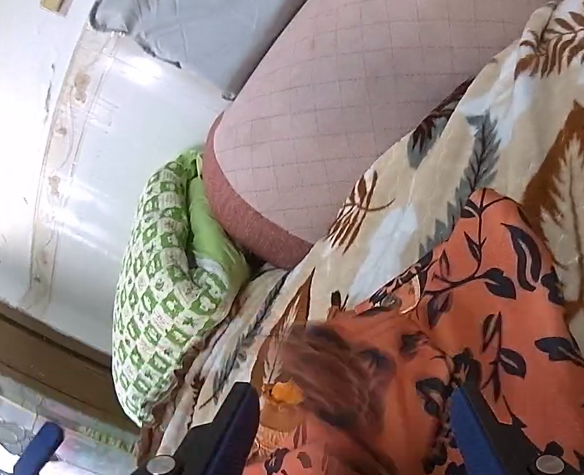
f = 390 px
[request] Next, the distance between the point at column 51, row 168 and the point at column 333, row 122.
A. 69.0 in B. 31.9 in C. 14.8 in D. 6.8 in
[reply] B
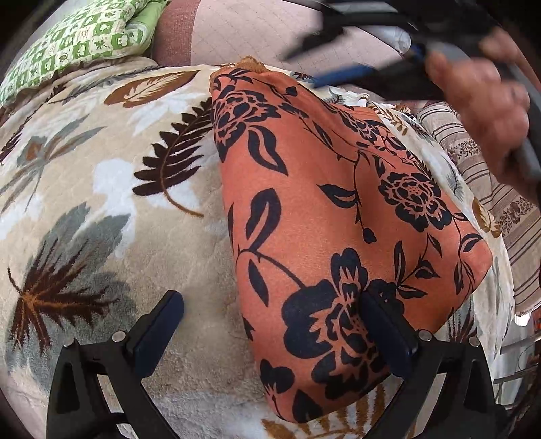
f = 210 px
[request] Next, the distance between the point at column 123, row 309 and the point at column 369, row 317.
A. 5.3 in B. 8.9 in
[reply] A
